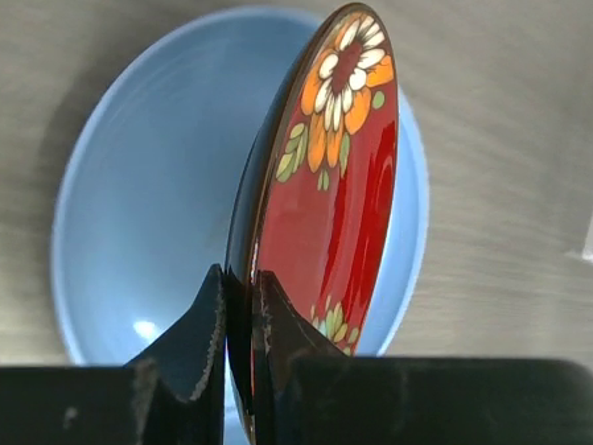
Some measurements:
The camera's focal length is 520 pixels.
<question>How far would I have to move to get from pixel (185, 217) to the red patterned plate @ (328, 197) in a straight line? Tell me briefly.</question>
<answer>Somewhere around 2.8 inches.</answer>
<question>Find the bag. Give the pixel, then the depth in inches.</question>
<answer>I can't find the bag in this picture.</answer>
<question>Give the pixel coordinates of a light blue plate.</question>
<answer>(149, 185)</answer>
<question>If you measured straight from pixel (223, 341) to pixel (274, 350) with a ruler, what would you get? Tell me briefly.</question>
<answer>Best guess: 0.5 inches.</answer>
